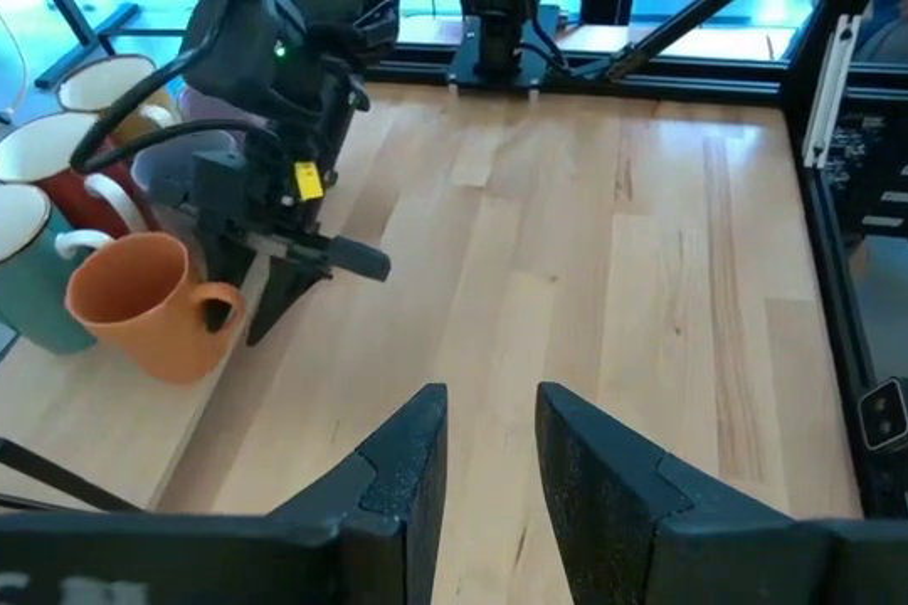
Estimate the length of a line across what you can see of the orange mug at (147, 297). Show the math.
Physical size: about 12.1 cm
Edges: (94, 253), (221, 358)
Size in the image = sqrt((221 - 94)^2 + (358 - 253)^2) = 165 px
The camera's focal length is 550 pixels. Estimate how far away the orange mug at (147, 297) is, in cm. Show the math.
Distance from the camera = focal length * physical size / size in the image = 550 * 12.1 / 165 = 40.3 cm
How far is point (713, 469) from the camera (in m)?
0.415
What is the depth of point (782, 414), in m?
0.437
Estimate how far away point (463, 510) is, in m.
0.411
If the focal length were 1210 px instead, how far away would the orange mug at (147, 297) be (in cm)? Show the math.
Distance from the camera = focal length * physical size / size in the image = 1210 * 12.1 / 165 = 88.7 cm
